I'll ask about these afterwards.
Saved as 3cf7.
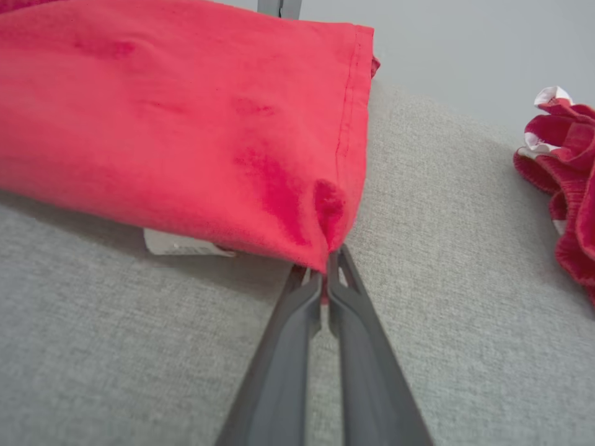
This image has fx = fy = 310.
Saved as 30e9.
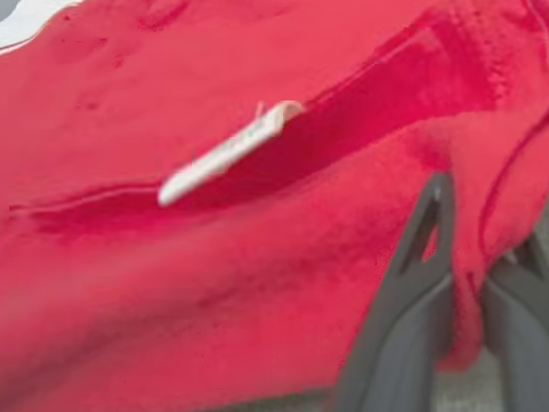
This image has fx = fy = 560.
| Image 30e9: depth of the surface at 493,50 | 6 inches |
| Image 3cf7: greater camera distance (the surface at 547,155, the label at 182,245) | the surface at 547,155 |
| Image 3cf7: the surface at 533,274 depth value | 6 inches |
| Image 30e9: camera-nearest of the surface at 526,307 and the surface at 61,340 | the surface at 526,307 |
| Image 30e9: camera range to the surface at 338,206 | 6 inches |
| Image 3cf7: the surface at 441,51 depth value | 20 inches |
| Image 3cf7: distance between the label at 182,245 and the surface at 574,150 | 9 inches |
